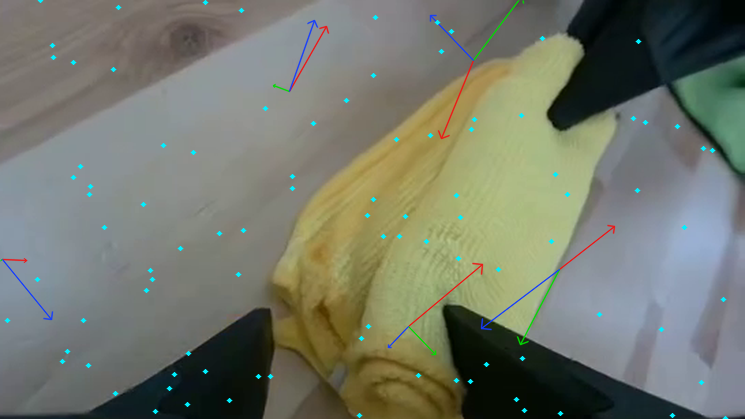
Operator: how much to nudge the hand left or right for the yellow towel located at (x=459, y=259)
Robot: 2.8 centimeters right
